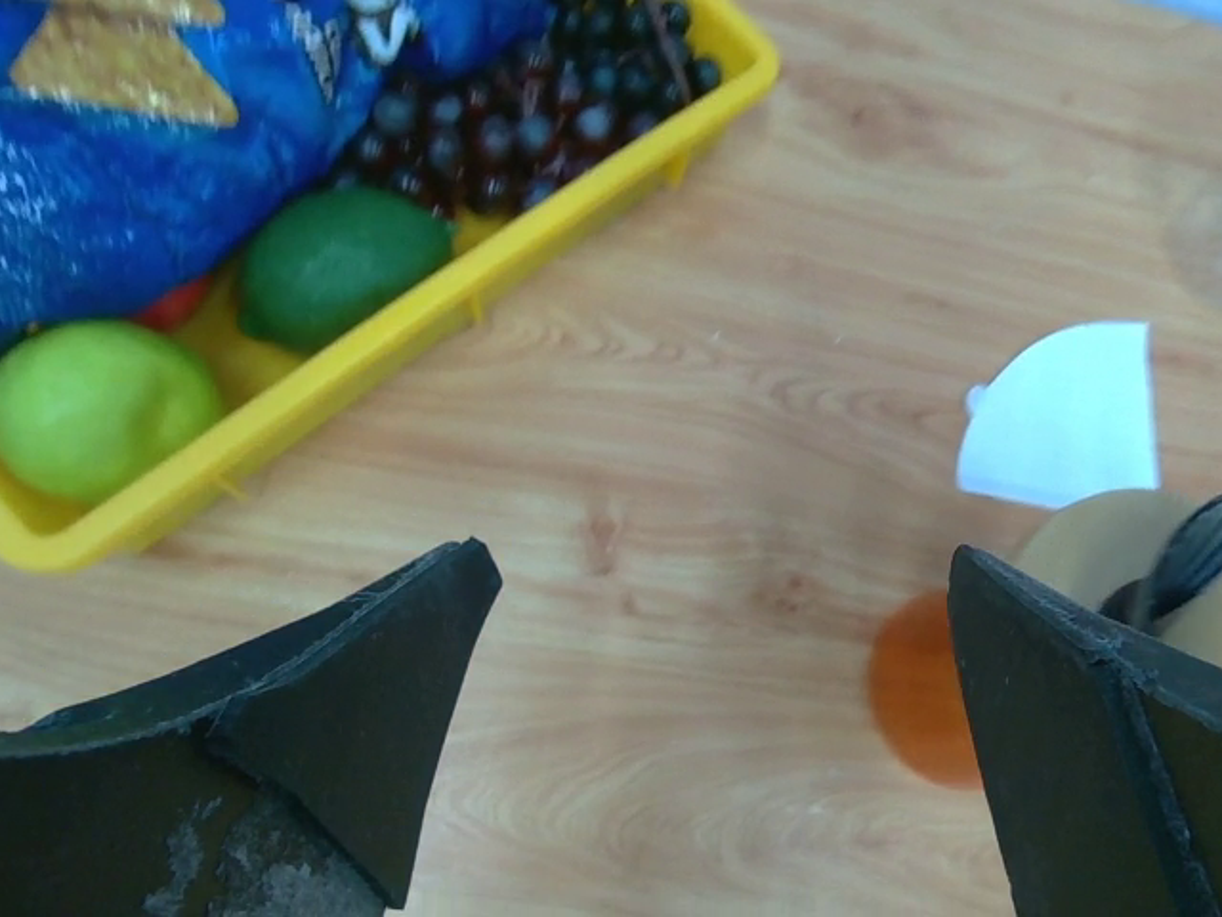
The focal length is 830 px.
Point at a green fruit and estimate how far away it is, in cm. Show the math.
Pixel: (350, 247)
Edge pixels: (239, 322), (412, 203)
Apparent size = sqrt((412 - 239)**2 + (322 - 203)**2) = 210 px
Physical size ~ 8.3 cm
Distance = focal length * physical size / apparent size = 830 * 8.3 / 210 = 32.8 cm
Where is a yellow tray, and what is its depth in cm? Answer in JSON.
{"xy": [46, 535], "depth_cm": 27.5}
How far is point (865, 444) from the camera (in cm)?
41.2
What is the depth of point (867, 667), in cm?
38.1
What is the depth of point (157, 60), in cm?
27.5
